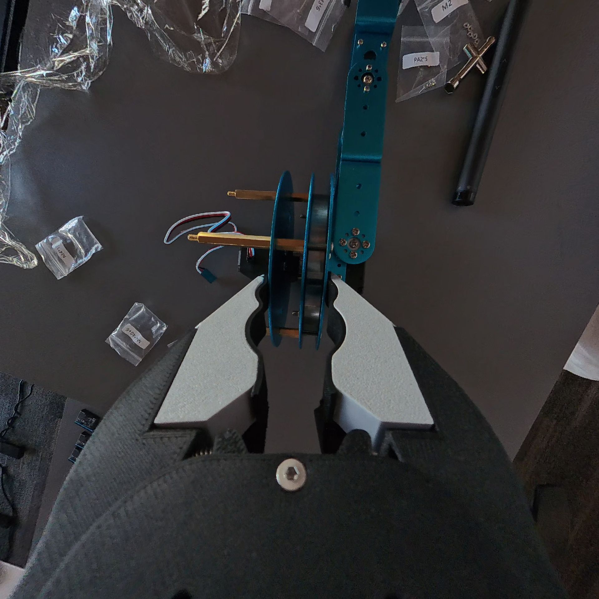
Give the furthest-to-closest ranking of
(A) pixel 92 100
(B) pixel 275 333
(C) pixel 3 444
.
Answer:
(C) pixel 3 444, (A) pixel 92 100, (B) pixel 275 333

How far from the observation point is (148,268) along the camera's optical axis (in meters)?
0.25

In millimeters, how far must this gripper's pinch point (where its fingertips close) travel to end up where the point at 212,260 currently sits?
129

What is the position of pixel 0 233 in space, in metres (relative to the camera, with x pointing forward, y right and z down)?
(0.244, -0.291, -0.064)

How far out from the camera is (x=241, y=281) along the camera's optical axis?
0.812 ft

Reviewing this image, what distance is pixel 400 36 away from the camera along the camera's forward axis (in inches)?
8.35

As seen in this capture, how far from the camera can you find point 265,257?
17.2 cm

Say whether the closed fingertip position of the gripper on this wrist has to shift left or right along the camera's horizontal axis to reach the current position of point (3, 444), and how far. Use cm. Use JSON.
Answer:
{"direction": "left", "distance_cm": 175.3}

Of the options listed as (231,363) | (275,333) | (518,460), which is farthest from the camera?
(518,460)

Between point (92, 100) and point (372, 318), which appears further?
point (92, 100)

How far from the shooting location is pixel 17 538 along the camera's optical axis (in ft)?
5.35

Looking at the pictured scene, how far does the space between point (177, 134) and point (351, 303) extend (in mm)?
241

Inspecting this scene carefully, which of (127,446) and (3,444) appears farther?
(3,444)

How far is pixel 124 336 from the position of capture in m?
0.26

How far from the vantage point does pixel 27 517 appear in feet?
5.27

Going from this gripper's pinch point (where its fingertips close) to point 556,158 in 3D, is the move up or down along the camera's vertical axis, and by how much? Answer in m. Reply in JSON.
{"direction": "up", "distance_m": 0.107}

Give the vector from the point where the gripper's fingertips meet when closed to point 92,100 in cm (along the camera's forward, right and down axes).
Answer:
(8.1, -19.2, -17.0)

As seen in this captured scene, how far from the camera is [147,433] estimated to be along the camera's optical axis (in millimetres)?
61

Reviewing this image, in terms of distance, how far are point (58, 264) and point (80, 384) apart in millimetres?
129

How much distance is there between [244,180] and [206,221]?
2.07 inches

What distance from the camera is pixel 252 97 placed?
0.23m

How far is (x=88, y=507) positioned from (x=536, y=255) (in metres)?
0.32

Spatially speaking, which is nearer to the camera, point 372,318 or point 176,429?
point 176,429

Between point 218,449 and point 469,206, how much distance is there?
26.8 centimetres

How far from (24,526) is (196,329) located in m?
2.72

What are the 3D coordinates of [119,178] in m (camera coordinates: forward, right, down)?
(0.242, -0.173, -0.117)

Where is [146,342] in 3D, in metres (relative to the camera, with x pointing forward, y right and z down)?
(0.260, -0.158, 0.044)
